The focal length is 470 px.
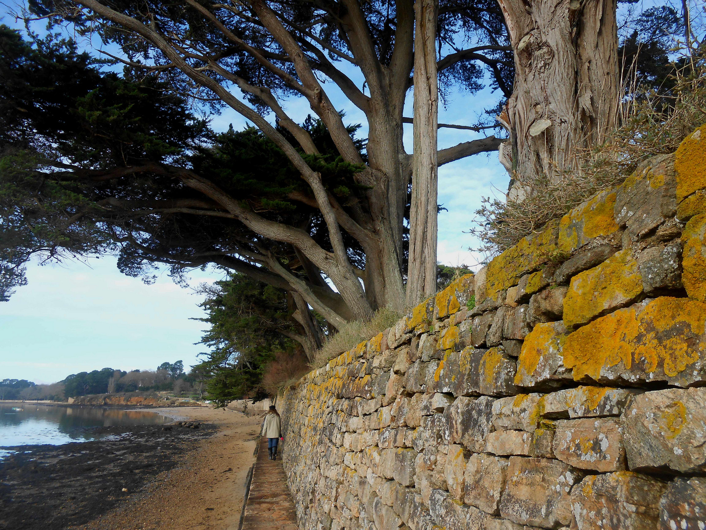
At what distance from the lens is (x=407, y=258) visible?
34.3 ft

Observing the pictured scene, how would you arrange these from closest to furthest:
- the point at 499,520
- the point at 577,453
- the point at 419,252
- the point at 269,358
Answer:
the point at 577,453 → the point at 499,520 → the point at 419,252 → the point at 269,358

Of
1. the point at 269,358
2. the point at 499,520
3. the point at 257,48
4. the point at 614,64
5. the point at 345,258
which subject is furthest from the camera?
the point at 269,358

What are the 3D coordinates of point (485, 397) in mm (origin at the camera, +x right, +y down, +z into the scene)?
(555, 555, 1963)

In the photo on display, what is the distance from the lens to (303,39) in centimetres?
1005

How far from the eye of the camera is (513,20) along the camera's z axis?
14.3 feet

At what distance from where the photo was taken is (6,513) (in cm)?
974

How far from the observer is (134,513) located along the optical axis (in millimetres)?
8875

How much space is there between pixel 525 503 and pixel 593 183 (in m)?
1.14

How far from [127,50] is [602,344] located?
10133 mm

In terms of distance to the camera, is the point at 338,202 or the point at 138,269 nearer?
the point at 338,202

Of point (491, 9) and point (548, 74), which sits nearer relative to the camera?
point (548, 74)

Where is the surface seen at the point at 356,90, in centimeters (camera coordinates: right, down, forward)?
(7, -370, 988)

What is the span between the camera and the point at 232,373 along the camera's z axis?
19.0 meters

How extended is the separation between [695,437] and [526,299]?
2.65 ft

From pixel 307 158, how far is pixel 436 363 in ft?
19.8

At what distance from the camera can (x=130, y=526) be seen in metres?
7.88

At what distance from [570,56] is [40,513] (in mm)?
12071

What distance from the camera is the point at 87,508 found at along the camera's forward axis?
31.6ft

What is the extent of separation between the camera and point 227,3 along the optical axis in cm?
923

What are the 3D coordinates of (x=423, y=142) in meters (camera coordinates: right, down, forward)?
(1.04, -1.82, 6.91)

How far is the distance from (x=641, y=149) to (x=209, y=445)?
19.4 metres

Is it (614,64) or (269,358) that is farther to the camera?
(269,358)
